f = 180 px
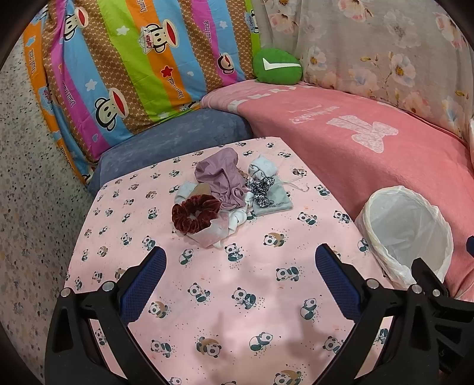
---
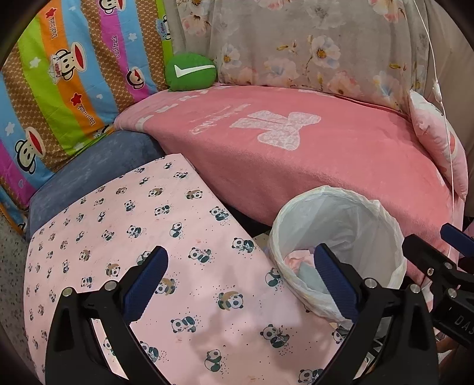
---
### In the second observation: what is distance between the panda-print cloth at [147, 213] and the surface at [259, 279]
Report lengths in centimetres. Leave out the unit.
25.5

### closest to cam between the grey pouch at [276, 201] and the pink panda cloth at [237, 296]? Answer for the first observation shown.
pink panda cloth

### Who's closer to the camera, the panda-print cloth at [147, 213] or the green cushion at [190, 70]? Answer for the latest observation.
panda-print cloth

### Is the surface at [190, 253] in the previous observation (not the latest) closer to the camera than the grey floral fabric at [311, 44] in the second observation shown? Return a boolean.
True

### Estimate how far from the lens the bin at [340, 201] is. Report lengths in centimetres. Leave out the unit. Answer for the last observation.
33.6

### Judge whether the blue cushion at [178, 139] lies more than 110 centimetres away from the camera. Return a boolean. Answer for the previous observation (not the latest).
False

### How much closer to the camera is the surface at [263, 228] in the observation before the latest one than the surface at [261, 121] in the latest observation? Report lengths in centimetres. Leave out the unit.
20.1

